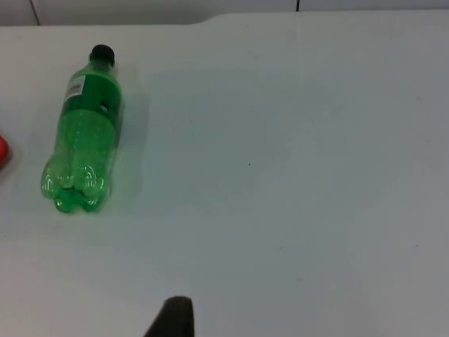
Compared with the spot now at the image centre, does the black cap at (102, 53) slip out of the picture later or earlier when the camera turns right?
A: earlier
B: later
A
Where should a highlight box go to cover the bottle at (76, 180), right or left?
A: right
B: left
B
